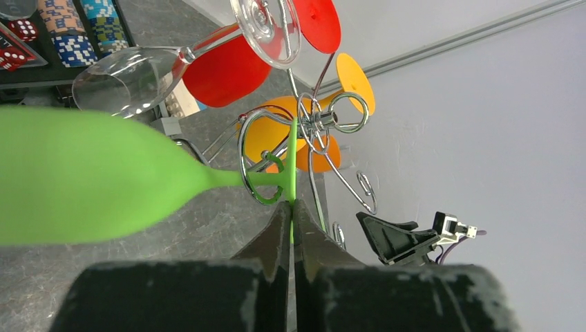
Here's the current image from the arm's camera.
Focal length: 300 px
hey which is further back, pixel 421,37 or pixel 364,220
pixel 421,37
Estimate depth: pixel 492,225. Use inches.
29.8
From this vantage point, how far off is pixel 430,48? Use inches.
34.6
